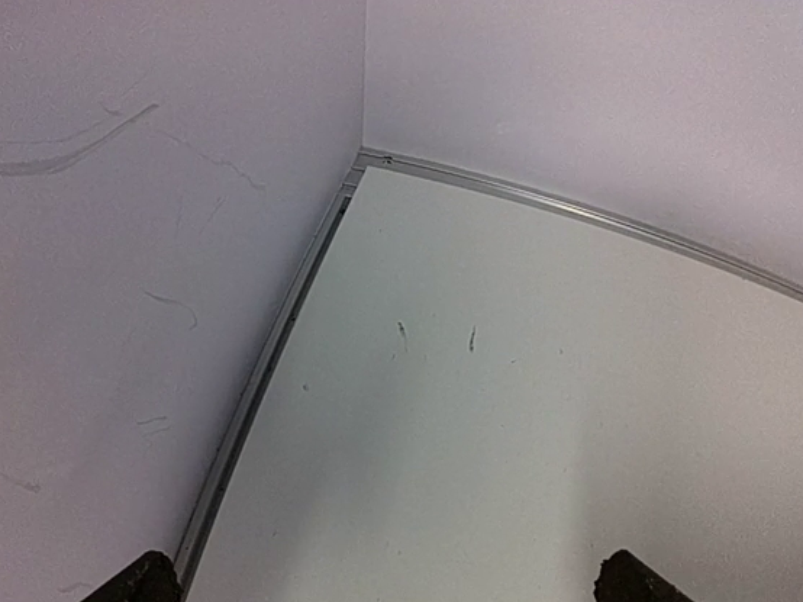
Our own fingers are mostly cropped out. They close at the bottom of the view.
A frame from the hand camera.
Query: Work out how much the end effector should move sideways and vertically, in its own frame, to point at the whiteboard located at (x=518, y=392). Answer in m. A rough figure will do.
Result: Right: 0.11 m and down: 0.13 m.
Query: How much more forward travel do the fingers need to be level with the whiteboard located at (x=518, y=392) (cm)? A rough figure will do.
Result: ~28 cm.
